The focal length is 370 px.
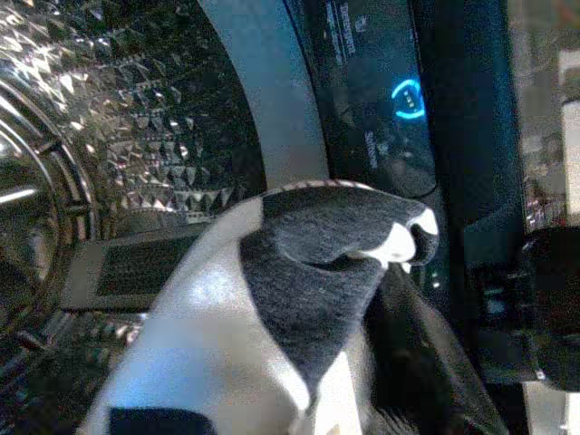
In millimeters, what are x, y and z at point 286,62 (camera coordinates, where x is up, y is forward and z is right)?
(106, 257, -3)

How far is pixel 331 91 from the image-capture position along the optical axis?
26.5 cm

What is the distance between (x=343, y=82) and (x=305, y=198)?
218 mm

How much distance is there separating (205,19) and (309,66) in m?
0.085

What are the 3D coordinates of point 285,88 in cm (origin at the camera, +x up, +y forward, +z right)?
(8.8, 26.0, -0.4)

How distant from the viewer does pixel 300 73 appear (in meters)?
0.260

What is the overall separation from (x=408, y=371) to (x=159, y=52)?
326 millimetres

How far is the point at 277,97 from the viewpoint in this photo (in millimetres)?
262

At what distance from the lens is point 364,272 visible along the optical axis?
0.208 ft

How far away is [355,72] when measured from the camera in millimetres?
253

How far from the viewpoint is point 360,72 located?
0.823ft

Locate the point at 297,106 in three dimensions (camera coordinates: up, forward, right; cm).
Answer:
(7.5, 26.1, 0.5)

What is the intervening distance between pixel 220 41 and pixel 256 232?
248 mm

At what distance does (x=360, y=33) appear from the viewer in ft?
0.799

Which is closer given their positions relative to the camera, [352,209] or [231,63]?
[352,209]

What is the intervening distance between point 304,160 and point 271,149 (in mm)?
26

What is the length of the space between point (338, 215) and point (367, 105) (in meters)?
0.207

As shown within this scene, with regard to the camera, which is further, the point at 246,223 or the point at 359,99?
the point at 359,99

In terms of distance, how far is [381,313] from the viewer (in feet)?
0.227

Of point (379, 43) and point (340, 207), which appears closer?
point (340, 207)

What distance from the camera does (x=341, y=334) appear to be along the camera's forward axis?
0.059m
